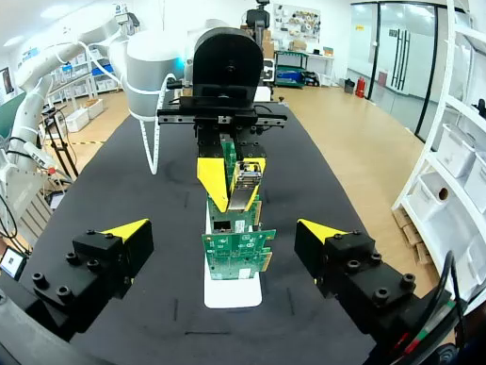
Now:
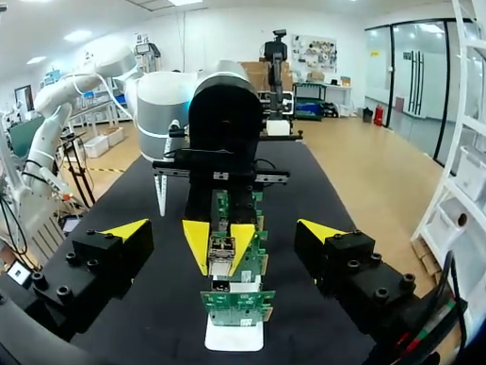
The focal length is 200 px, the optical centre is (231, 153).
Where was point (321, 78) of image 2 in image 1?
[303, 48]
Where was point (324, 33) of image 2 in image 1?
[308, 4]
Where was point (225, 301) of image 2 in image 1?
[226, 245]
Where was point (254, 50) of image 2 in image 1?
[236, 17]
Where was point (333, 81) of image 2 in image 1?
[316, 51]
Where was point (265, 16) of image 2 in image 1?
out of view
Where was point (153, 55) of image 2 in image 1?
[132, 24]
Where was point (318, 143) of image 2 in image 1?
[300, 110]
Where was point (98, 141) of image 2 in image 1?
[78, 115]
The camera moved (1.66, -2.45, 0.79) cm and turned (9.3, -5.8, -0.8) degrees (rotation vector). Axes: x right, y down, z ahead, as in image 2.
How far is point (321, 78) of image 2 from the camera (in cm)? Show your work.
In image 1: (303, 48)
Lens distortion: too large to triangulate
Depth by eye ≈ 390.3 cm
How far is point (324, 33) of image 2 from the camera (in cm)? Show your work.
In image 1: (308, 4)
Lens distortion: too large to triangulate
Depth by eye ≈ 352.2 cm
